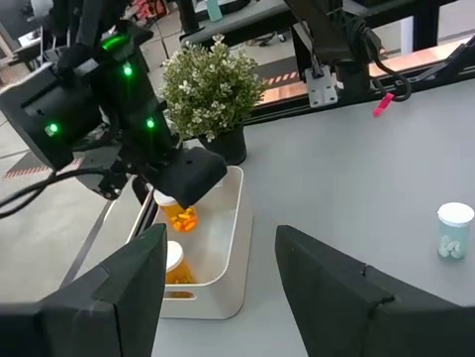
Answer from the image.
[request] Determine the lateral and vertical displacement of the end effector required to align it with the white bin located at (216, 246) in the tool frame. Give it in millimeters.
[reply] Right: 21 millimeters / down: 186 millimeters
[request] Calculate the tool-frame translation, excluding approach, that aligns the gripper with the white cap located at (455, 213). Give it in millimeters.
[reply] Right: 236 millimeters / down: 75 millimeters
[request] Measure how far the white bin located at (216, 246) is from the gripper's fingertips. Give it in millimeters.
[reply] 354 millimeters
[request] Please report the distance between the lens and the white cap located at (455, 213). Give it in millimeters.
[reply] 298 millimeters
